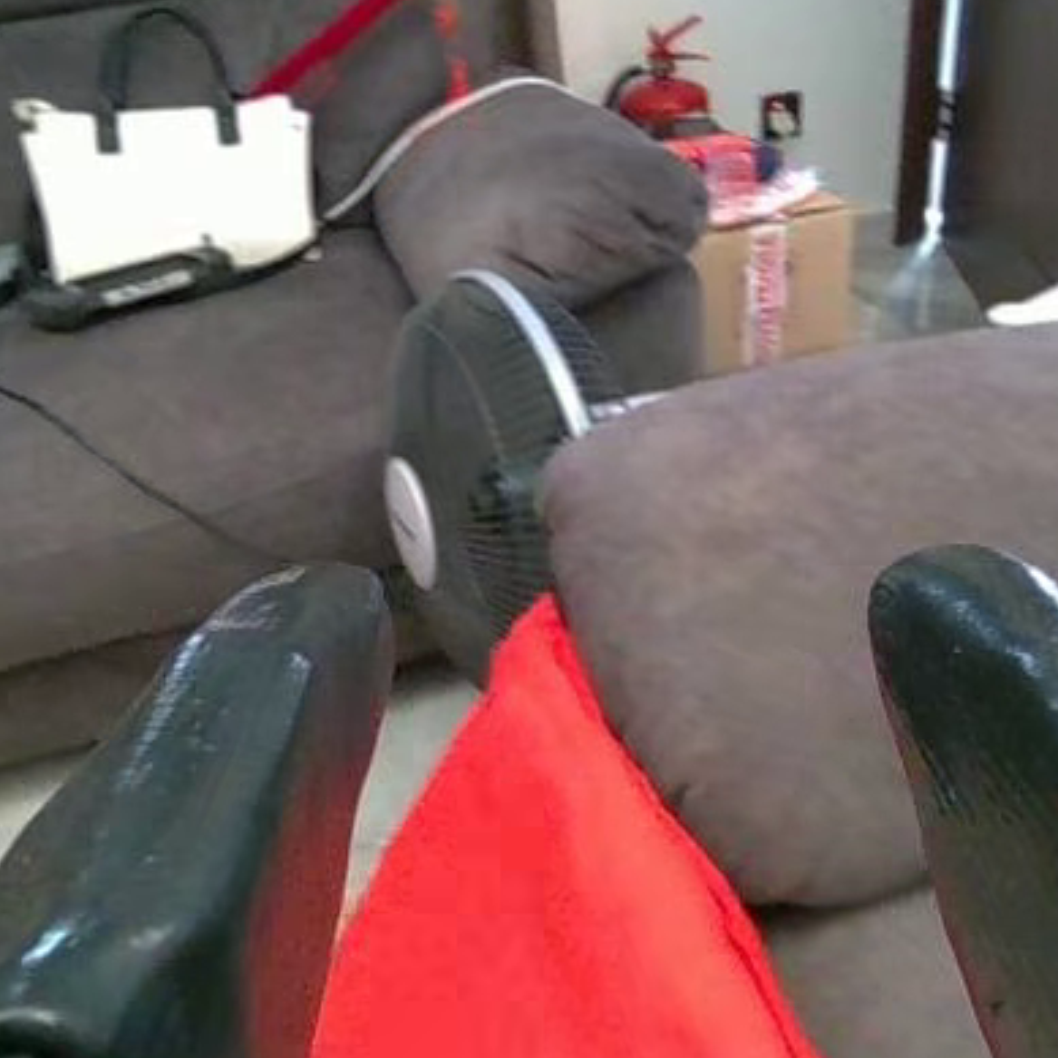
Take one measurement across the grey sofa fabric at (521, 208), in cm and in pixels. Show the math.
Actual span ≈ 26.1 cm
Endpoints: (403, 266), (655, 144)
Span in the image = √((655 − 403)² + (266 − 144)²) = 280 px
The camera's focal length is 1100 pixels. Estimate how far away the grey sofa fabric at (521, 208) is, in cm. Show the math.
Distance = focal length × actual span / span in the image = 1100 × 26.1 / 280 = 102.5 cm
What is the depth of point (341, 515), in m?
0.997
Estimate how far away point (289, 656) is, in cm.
7.6
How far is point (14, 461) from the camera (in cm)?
94.7
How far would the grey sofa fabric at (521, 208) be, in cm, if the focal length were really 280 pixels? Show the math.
Distance = focal length × actual span / span in the image = 280 × 26.1 / 280 = 26.1 cm
